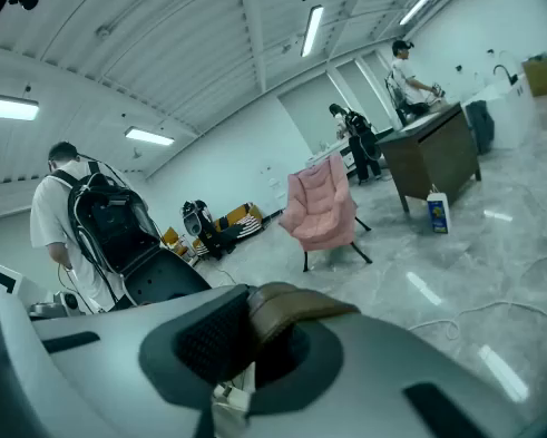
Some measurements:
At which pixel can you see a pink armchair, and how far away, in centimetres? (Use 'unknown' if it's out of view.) [322, 206], 164 cm
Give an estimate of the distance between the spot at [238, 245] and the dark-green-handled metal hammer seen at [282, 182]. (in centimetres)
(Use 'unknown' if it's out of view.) unknown
